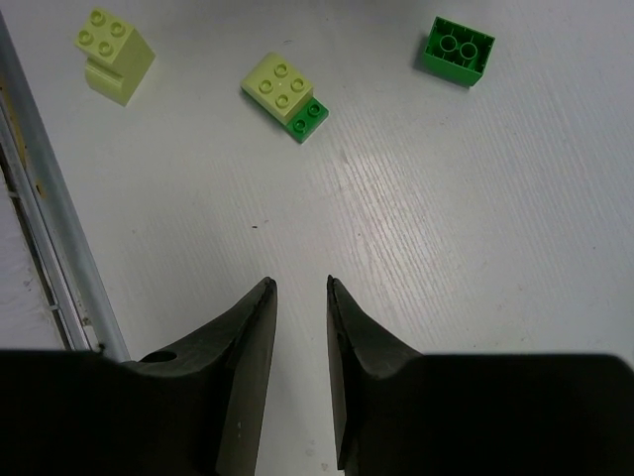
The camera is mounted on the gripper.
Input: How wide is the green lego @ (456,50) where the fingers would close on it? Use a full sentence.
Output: The green lego @ (456,50) measures 0.047 m across.
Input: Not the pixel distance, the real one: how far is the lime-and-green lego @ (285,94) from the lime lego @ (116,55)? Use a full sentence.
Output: Measured point to point, the lime-and-green lego @ (285,94) and the lime lego @ (116,55) are 0.120 m apart.
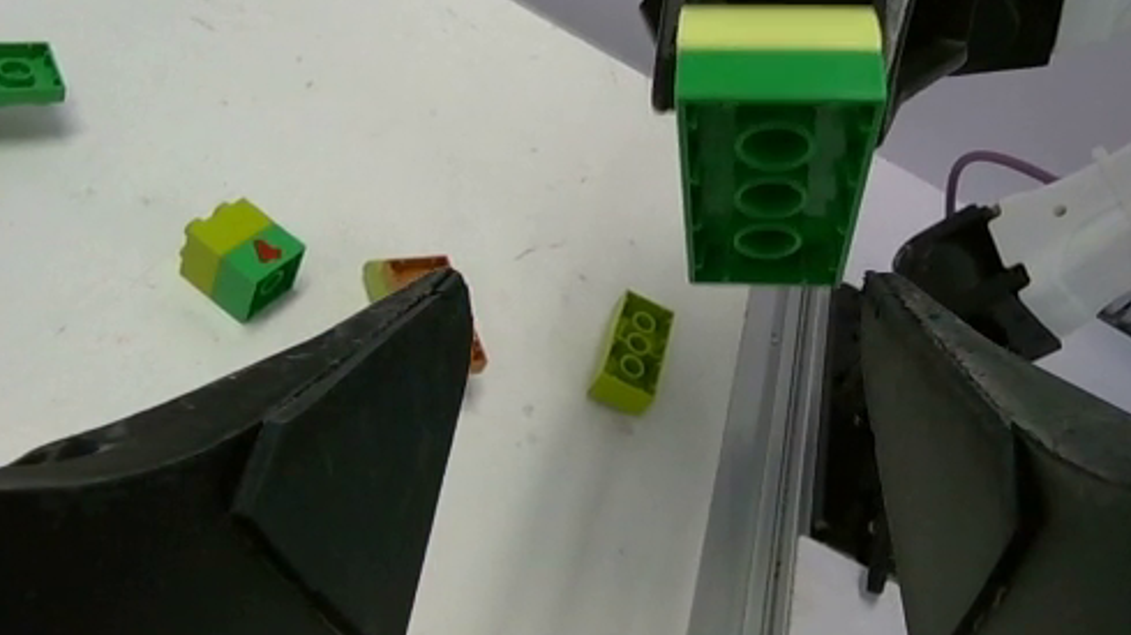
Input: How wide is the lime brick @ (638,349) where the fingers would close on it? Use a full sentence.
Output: The lime brick @ (638,349) measures 0.030 m across.
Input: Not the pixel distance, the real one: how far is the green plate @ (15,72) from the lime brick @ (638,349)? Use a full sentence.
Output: Measured point to point, the green plate @ (15,72) and the lime brick @ (638,349) are 0.325 m apart.
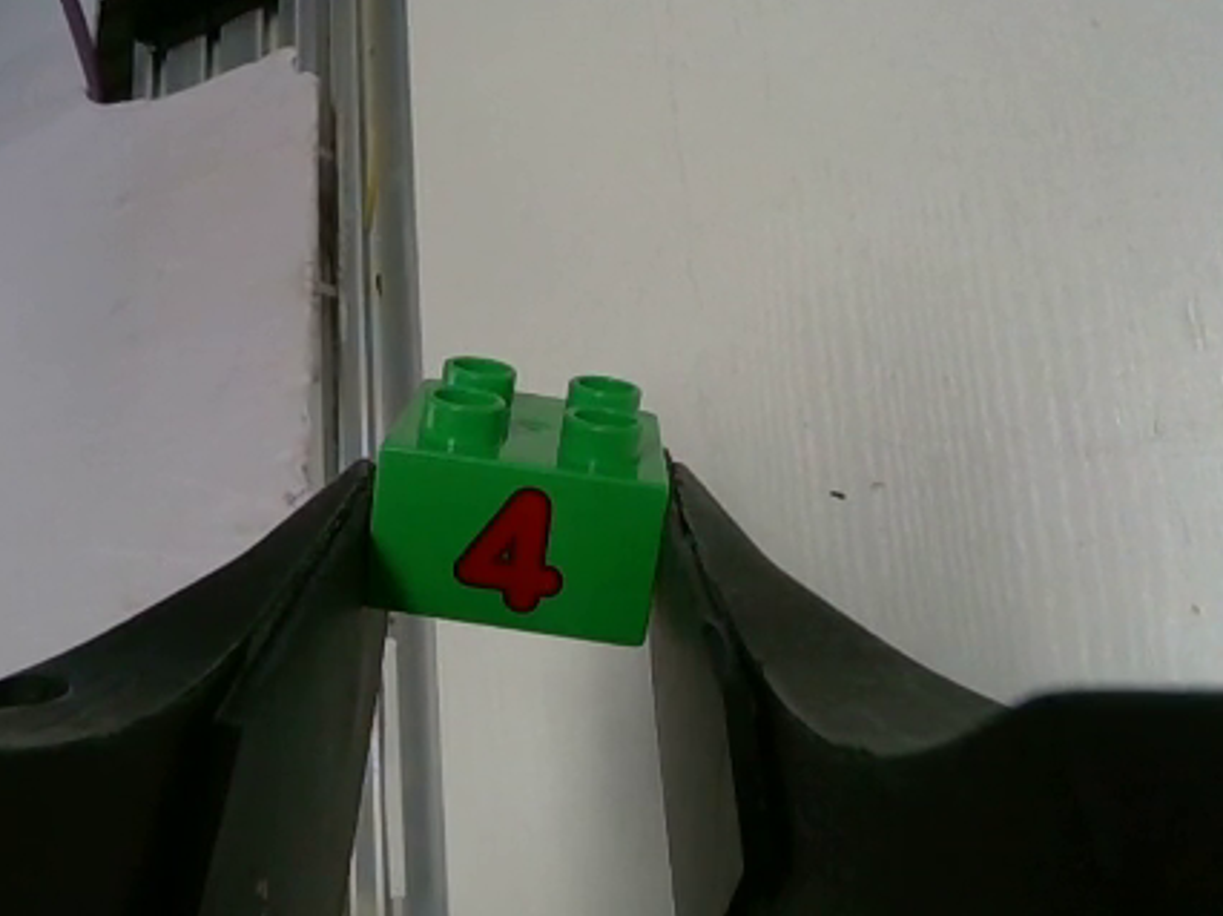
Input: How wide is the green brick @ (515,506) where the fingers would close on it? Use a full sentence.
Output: The green brick @ (515,506) measures 0.031 m across.
